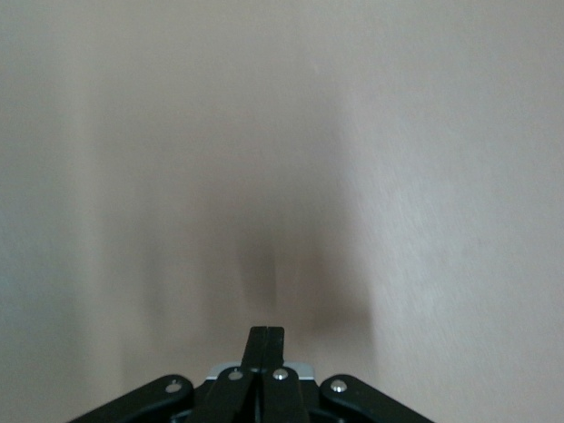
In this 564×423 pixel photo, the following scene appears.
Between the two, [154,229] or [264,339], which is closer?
[264,339]

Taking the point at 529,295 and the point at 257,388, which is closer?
the point at 257,388

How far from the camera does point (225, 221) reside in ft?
0.548

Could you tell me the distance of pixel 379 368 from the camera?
6.18 inches

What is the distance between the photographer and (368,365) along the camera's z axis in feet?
0.517

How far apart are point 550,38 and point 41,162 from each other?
0.245 metres

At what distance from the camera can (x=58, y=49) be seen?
0.179m

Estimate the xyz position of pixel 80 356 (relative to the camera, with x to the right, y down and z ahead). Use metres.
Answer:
(-0.101, 0.073, 0.176)

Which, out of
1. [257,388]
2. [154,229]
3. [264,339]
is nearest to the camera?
[257,388]

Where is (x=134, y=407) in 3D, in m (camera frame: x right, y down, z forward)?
(-0.042, 0.056, 0.100)

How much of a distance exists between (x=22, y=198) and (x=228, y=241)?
0.111m

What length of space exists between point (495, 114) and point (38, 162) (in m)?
0.220

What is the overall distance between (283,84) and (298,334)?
0.380ft

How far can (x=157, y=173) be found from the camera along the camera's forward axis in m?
0.172

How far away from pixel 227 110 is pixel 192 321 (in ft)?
0.336

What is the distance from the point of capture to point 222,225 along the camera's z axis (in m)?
0.167

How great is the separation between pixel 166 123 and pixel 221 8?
0.199 feet

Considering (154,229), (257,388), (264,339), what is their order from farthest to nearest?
(154,229) > (264,339) > (257,388)

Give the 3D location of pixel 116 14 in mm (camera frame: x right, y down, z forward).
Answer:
(-82, -98, 175)

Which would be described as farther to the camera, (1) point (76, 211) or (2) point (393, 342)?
(1) point (76, 211)

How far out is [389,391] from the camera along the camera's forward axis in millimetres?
156

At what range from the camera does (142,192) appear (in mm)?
173

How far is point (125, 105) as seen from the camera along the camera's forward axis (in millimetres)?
174
